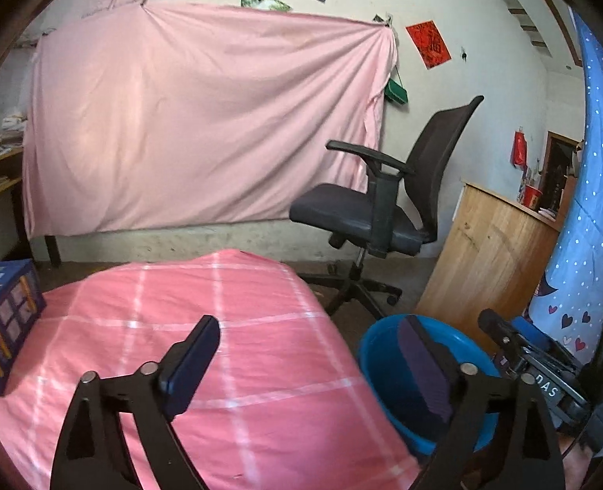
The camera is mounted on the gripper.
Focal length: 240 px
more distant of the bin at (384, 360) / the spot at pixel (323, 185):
the spot at pixel (323, 185)
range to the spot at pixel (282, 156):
41 inches
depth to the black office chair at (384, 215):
23 inches
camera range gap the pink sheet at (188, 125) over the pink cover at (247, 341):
25 inches
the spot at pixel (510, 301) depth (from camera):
18 inches
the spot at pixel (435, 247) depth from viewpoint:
66 inches
